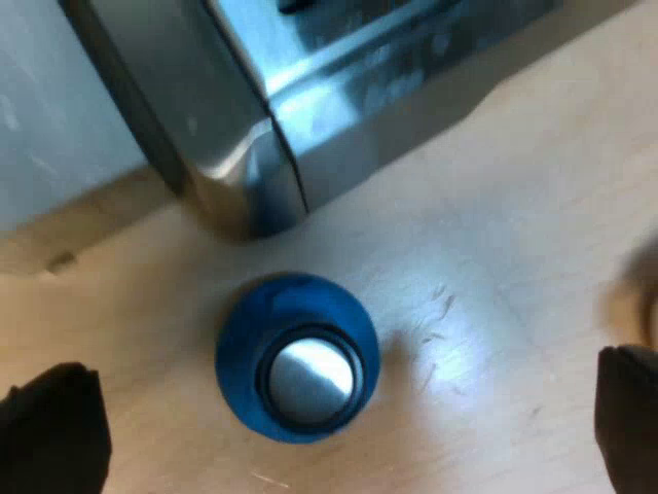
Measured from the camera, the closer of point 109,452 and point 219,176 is point 109,452.
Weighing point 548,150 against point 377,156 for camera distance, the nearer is point 377,156.
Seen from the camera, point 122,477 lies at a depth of 192 mm.
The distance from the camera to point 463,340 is 207 mm.
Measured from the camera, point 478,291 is 208 mm away.
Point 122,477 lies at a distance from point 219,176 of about 103 mm.
